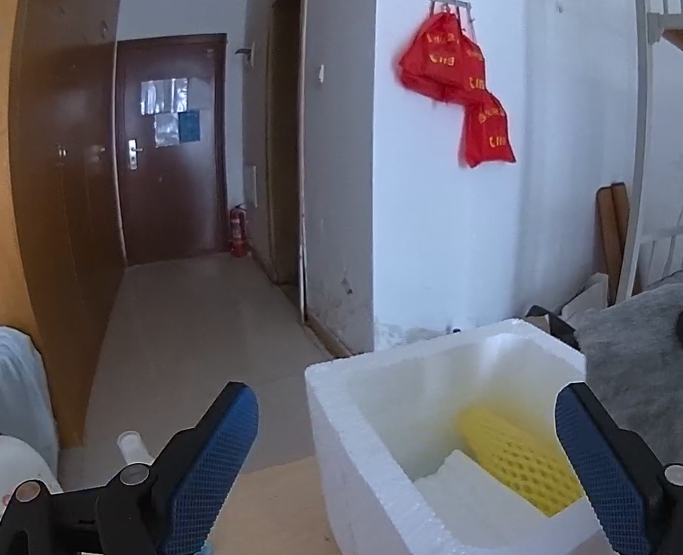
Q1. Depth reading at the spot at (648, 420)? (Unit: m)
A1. roughly 0.13 m

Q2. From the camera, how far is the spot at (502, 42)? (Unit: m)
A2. roughly 1.45 m

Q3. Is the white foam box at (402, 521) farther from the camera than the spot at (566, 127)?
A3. no

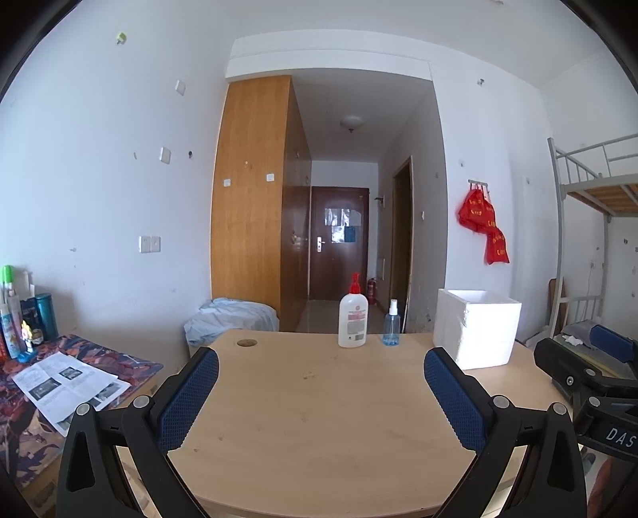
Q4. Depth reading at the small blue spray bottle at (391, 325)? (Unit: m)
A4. roughly 0.65 m

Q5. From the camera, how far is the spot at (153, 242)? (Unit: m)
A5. roughly 1.12 m

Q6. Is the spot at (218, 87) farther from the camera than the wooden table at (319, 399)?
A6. yes

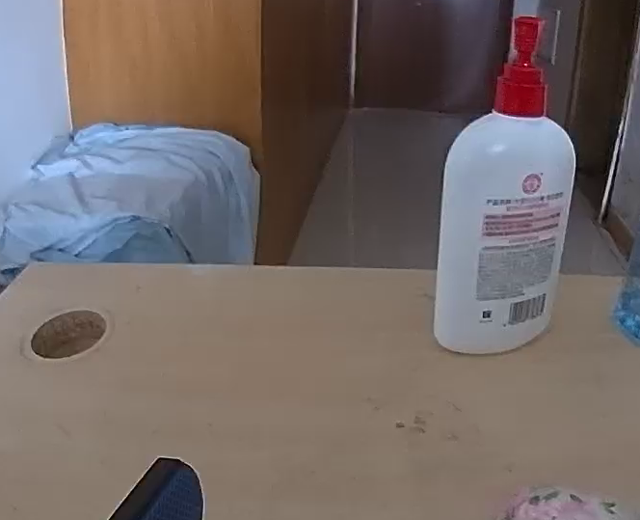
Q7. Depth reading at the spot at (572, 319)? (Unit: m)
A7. roughly 0.38 m

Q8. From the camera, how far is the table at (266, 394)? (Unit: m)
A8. roughly 0.33 m

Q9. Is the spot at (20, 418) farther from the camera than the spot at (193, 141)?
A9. no

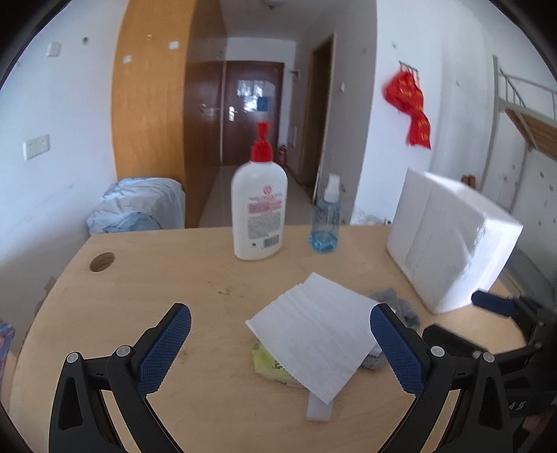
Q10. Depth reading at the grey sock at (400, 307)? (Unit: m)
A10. roughly 0.23 m

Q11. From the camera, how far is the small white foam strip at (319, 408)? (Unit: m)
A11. roughly 0.15 m

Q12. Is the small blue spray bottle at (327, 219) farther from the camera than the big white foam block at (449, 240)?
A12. yes

